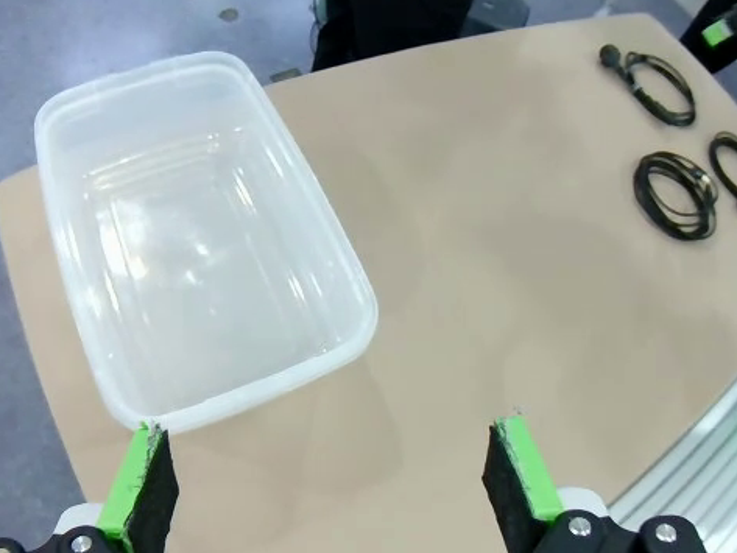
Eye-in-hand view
Query: From where this photo was taken, how far away is point <49, 80> in centimetres?
Result: 169.8 cm.
Query: What distance separates point <220, 517> from the camera in centimetres?
Result: Point <220, 517> sits about 42.3 cm away.
Query: Do you think point <212, 271> or point <729, 262> is closer to the camera?
Result: Should be point <212, 271>.
